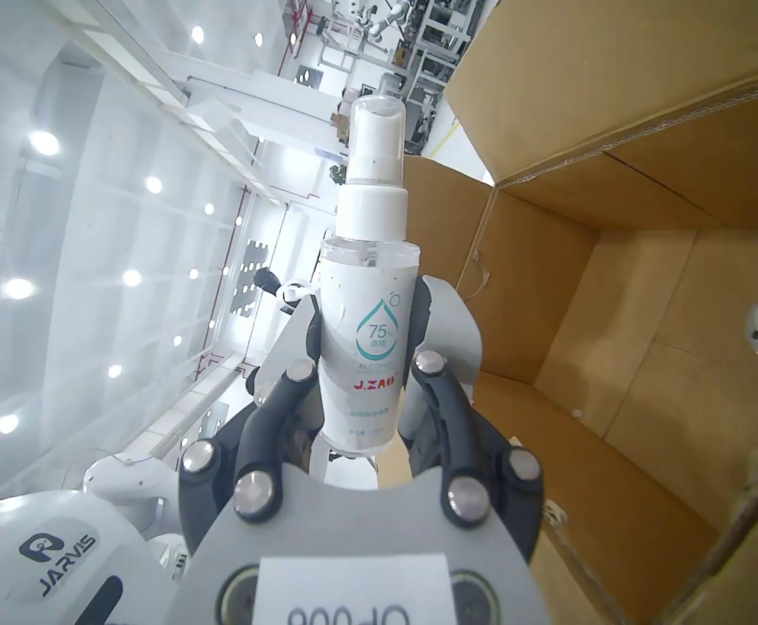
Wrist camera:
- the small spray bottle_width: 4 centimetres
- distance from camera to the cardboard box at <606, 274>: 32 centimetres
- est. length of the small spray bottle: 15 centimetres
